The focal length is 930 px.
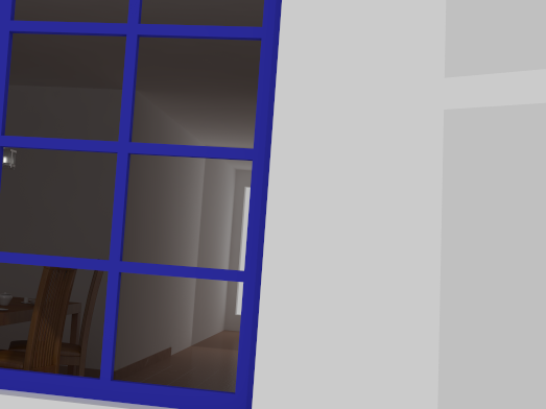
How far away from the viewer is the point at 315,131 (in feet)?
8.07

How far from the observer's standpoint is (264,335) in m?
2.43

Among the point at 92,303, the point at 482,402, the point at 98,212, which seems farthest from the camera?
the point at 98,212

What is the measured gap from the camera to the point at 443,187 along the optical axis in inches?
95.3

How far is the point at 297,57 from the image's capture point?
97.5 inches

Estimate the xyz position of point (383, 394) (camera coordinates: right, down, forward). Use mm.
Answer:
(281, 487, 2398)

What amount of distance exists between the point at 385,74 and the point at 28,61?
4.95 metres

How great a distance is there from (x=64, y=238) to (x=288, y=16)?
5706 millimetres

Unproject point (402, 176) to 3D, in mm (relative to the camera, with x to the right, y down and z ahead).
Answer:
(329, -70, 2432)

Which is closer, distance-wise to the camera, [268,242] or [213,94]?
[268,242]

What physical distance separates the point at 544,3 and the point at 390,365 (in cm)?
99

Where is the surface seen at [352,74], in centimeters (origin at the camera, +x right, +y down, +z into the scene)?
(20, -34, 246)

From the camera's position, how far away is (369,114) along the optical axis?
2.45 metres

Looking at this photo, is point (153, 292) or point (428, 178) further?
point (153, 292)

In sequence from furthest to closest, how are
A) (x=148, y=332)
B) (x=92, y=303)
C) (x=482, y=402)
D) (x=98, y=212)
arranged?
(x=148, y=332) > (x=98, y=212) > (x=92, y=303) > (x=482, y=402)

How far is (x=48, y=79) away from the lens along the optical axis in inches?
299

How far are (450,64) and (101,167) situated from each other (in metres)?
5.73

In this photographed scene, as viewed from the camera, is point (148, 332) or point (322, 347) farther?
point (148, 332)

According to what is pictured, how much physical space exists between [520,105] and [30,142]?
4.36ft

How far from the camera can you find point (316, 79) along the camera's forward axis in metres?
2.47

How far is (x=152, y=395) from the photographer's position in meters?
2.53

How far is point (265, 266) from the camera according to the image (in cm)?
245

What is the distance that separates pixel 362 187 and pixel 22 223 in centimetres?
594
